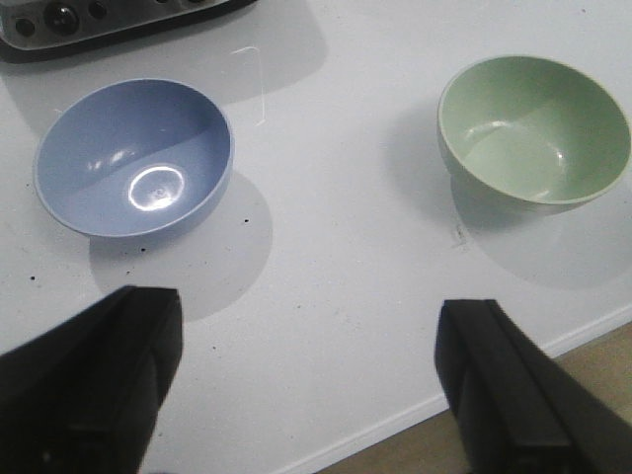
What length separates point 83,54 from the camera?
45.9cm

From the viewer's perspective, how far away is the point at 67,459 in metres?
0.07

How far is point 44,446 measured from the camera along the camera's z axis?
0.230 feet

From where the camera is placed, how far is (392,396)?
0.31 meters

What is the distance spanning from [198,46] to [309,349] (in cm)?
30.7

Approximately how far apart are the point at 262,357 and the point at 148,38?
12.93 inches

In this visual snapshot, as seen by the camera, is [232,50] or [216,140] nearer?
[216,140]

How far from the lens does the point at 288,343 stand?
1.077ft

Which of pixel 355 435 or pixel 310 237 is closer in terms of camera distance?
pixel 355 435

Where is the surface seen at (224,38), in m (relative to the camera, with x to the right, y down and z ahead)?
(-0.089, -0.172, 0.471)

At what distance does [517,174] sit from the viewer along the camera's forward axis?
0.38 m

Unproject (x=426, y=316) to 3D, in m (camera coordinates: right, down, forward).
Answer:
(0.076, 0.070, 0.336)

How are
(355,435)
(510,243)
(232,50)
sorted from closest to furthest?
(355,435), (510,243), (232,50)

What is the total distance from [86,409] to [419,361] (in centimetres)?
27.7

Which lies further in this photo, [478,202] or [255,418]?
[478,202]

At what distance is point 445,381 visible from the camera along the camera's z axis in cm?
10.4

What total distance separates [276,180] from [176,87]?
0.10m

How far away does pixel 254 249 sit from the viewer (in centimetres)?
36.2

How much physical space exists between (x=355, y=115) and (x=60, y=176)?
0.776 ft

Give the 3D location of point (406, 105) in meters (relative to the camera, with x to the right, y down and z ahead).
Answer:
(0.079, -0.097, 0.426)

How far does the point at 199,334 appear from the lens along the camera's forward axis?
33.1 centimetres

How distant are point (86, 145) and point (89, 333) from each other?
32.2 centimetres

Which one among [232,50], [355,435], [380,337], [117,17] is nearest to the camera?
[355,435]
